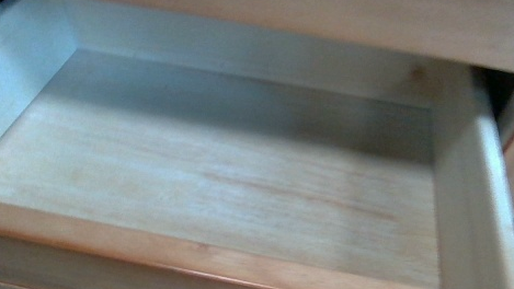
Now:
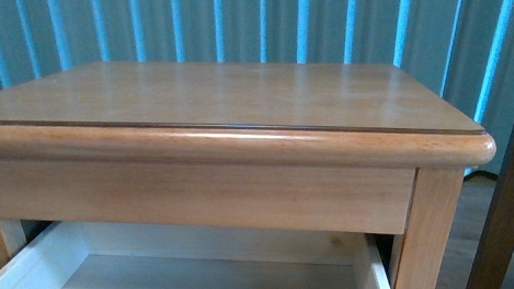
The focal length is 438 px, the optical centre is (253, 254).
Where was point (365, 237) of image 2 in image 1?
[472, 71]
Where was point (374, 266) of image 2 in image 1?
[481, 121]
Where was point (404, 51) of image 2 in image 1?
out of view
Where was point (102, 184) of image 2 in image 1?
out of view
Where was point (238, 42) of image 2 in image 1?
out of view
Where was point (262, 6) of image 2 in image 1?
out of view
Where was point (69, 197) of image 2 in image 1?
out of view
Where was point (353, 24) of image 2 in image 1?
out of view
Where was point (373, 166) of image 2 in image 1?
out of view
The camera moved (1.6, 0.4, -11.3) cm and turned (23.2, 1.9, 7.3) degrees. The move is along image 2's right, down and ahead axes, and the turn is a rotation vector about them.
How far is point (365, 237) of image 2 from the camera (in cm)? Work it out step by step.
Match in image 1: (472, 71)
Lens distortion: small
Without the rotation = (472, 71) rotated by (-23.2, -1.9, -7.3) degrees = (424, 237)
Parallax in x = 424 - 365 = 59 px
Pixels from centre = 424 - 253 = 171 px
Depth = (focal length × move right - pixels from centre × move ahead) / parallax = (438 × 1.6 - 171 × (-11.3)) / 59 = (700.8 - (-1932.3)) / 59 = 2633.1 / 59 = 44.6 cm
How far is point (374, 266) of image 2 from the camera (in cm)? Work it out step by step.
Match in image 1: (481, 121)
Lens distortion: small
Without the rotation = (481, 121) rotated by (-23.2, -1.9, -7.3) degrees = (446, 278)
Parallax in x = 446 - 374 = 72 px
Pixels from centre = 446 - 253 = 193 px
Depth = (focal length × move right - pixels from centre × move ahead) / parallax = (438 × 1.6 - 193 × (-11.3)) / 72 = (700.8 - (-2180.9)) / 72 = 2881.7 / 72 = 40.0 cm
